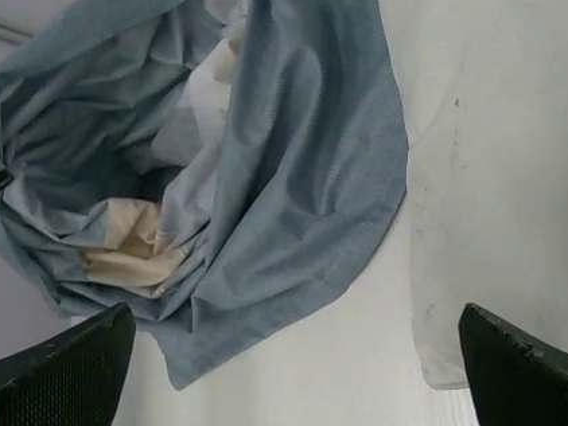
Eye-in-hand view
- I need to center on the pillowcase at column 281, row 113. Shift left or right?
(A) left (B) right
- A
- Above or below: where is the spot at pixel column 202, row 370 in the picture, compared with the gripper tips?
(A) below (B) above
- A
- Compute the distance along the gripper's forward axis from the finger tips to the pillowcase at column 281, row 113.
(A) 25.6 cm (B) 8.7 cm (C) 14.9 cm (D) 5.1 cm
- A
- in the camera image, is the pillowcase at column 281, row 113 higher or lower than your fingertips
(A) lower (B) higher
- B
